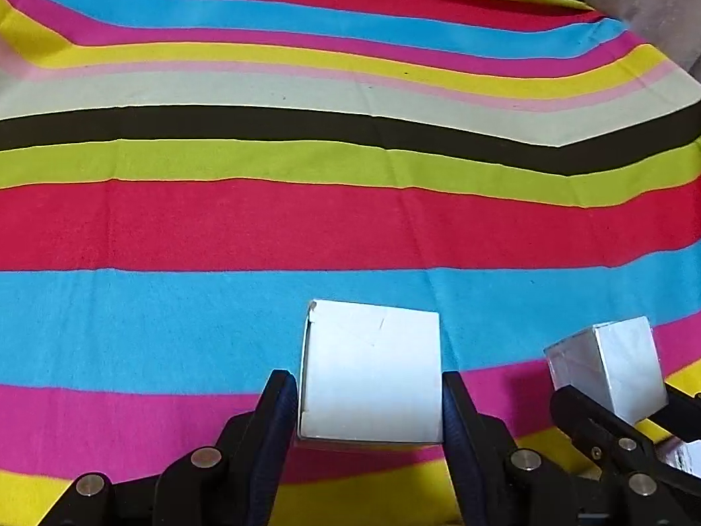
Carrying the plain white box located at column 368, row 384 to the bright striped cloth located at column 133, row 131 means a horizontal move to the left in the frame.
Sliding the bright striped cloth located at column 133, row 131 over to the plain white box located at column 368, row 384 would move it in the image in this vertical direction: down.
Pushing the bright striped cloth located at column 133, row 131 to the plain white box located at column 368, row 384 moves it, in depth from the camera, closer
